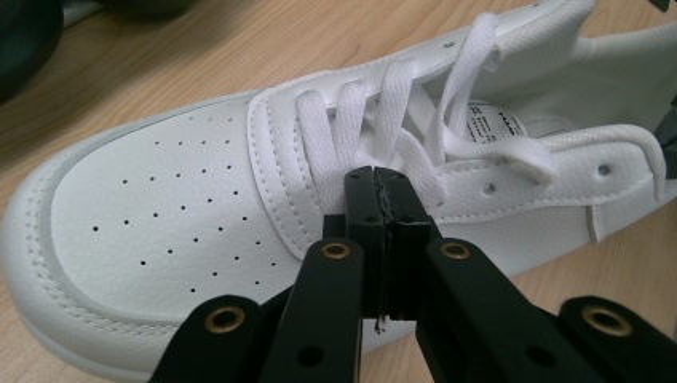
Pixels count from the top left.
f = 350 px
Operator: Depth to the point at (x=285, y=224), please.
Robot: Looks like 11.0 centimetres.
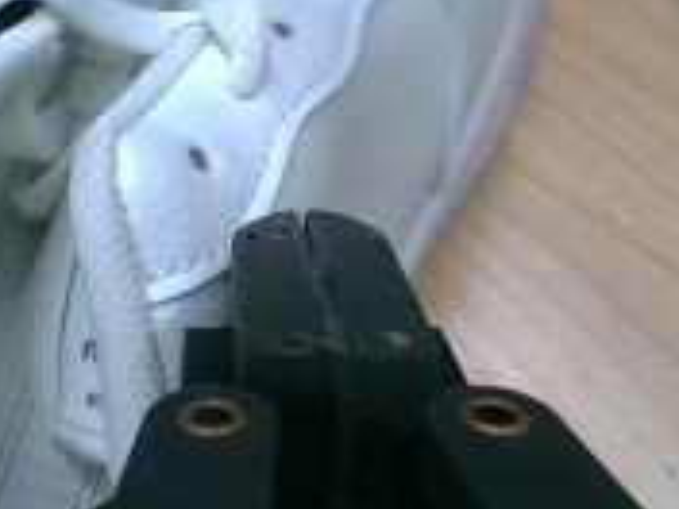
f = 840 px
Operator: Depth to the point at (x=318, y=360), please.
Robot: Looks like 8.0 centimetres.
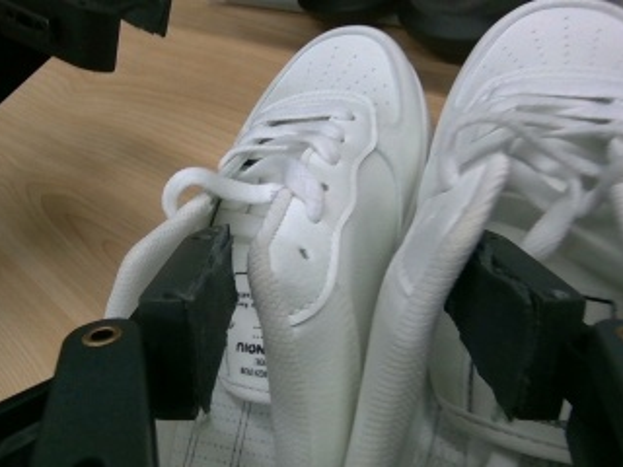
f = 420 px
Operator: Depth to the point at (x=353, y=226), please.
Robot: Looks like 13.4 centimetres.
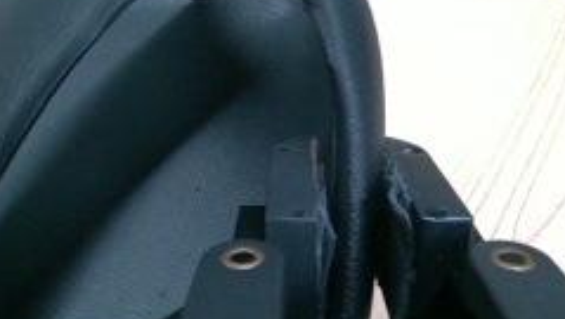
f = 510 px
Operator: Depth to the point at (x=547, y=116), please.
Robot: Looks like 16.8 centimetres.
